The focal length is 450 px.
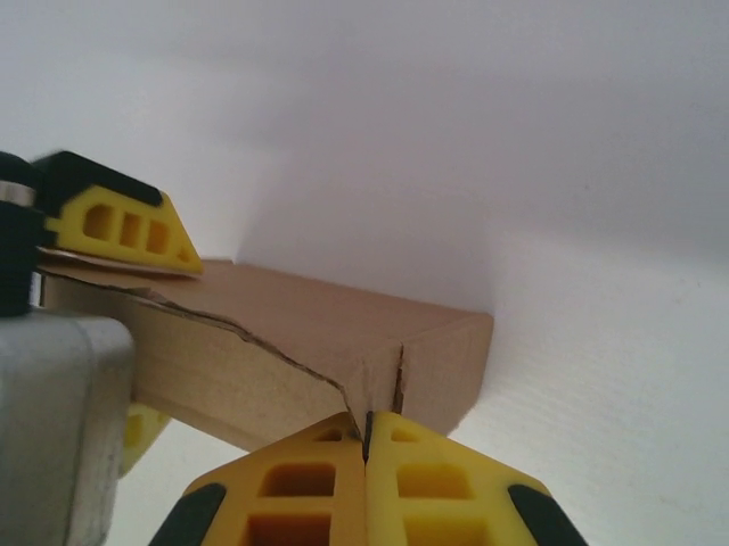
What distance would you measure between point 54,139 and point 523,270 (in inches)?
15.20

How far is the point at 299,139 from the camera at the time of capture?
0.812 feet

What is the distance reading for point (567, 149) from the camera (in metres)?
0.184

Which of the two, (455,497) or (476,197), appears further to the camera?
(476,197)

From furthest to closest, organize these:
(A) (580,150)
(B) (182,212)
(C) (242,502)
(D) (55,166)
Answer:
(B) (182,212) → (A) (580,150) → (D) (55,166) → (C) (242,502)

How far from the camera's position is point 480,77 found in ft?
0.664

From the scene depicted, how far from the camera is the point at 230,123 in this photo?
0.272 m

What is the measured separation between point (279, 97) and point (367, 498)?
24.0cm

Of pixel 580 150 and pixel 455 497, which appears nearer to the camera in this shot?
pixel 455 497

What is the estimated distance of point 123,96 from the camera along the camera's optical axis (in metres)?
0.323

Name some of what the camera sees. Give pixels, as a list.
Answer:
- paper box [308,330]

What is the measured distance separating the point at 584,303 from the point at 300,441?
14.2 centimetres

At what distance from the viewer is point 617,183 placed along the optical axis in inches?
6.88

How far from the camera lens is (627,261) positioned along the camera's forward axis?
0.565 feet

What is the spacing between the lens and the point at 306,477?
7.3 centimetres

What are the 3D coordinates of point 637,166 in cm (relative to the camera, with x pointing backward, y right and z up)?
(-17.2, 10.5, 4.1)

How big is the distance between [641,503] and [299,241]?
19.2 cm

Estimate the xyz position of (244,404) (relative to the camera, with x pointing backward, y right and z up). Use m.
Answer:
(-0.103, -0.028, -0.031)
